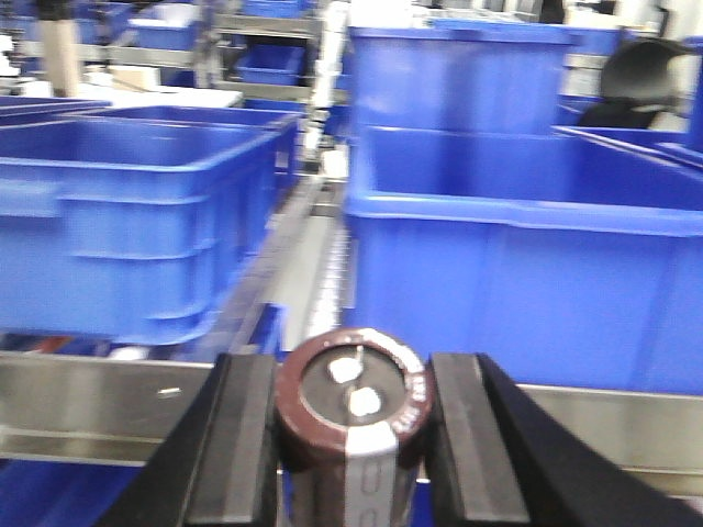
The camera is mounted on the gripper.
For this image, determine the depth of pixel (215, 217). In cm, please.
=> Maybe 53.9 cm.
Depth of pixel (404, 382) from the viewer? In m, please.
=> Its depth is about 0.098 m.
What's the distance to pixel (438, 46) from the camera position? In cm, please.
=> The depth is 81.9 cm.
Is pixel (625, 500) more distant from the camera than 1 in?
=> Yes.
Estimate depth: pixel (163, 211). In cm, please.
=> Looks like 46.0 cm.
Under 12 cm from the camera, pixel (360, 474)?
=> Yes.
